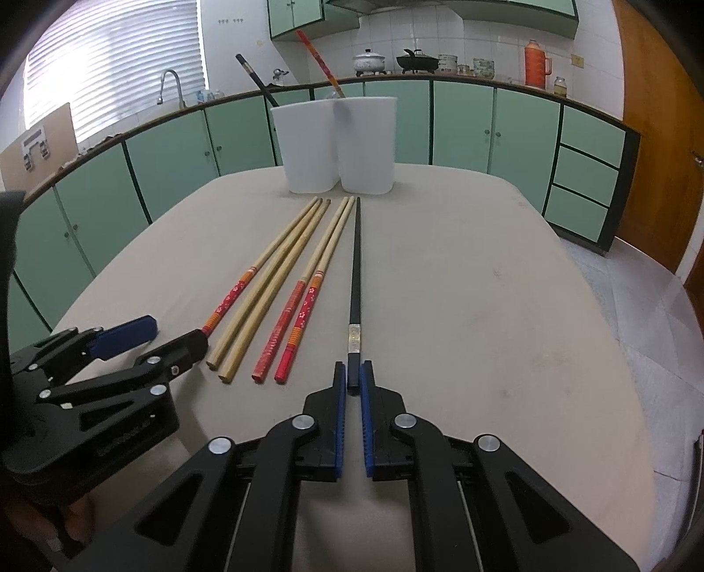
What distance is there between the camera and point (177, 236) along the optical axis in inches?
11.15

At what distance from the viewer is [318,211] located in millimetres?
275

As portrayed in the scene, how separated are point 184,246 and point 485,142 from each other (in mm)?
1488

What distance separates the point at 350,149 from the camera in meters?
0.274

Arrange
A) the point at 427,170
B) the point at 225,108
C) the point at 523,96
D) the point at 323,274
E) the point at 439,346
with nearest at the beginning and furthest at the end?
the point at 439,346, the point at 323,274, the point at 427,170, the point at 523,96, the point at 225,108

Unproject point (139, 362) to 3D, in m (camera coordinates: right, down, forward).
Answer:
(-0.100, 0.029, 0.095)

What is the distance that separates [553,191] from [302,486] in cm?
158.6

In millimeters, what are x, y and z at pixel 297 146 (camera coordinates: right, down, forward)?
(-66, -183, 282)

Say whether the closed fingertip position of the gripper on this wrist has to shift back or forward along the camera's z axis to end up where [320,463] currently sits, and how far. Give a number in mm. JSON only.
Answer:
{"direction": "back", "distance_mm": 66}

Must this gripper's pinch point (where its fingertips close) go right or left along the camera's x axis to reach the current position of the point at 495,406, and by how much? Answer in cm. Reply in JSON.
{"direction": "right", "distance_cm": 6.8}

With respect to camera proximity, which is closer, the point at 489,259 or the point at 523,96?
the point at 489,259

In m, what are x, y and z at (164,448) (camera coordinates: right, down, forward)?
(-0.098, 0.078, 0.099)

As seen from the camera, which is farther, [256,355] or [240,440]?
[256,355]

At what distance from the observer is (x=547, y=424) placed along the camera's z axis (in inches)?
3.81

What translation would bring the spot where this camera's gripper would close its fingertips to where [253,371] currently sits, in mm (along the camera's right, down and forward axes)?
(-55, 2, 7)

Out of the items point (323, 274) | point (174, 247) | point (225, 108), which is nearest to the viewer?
point (323, 274)

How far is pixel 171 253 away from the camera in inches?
9.87

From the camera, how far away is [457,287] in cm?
17.5

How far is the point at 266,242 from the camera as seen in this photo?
0.789 feet

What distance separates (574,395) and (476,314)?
8.1 cm

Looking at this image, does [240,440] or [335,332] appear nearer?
[240,440]

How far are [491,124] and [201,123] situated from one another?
154.1 centimetres

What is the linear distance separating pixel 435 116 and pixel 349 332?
5.149 ft

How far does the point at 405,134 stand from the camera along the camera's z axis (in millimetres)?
1409

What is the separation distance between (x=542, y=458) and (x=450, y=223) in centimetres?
21.8

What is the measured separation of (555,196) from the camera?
1058mm

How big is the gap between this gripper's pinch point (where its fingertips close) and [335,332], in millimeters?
32
